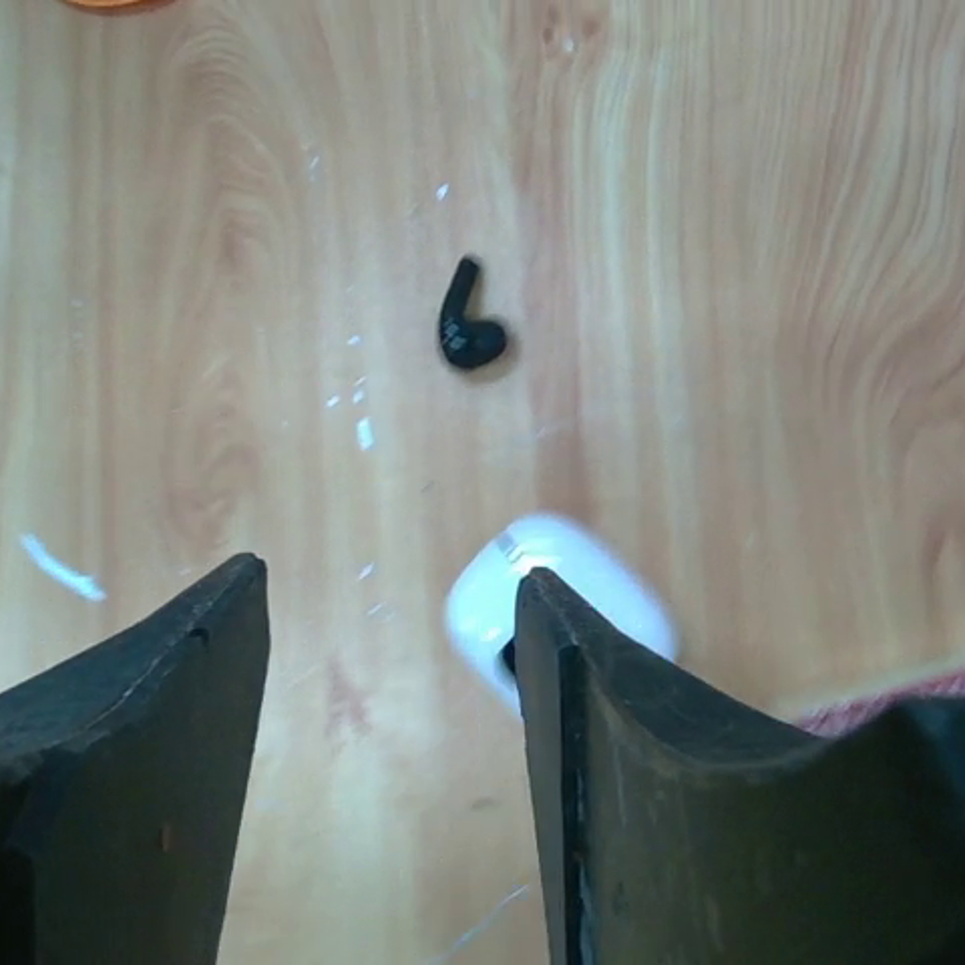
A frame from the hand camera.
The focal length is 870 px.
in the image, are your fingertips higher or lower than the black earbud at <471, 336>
Lower
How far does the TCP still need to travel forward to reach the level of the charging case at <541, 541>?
4 centimetres
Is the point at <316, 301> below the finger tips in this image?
No
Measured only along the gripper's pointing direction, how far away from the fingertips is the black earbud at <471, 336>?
9 centimetres
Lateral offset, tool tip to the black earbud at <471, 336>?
Right 2 centimetres
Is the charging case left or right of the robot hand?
Right
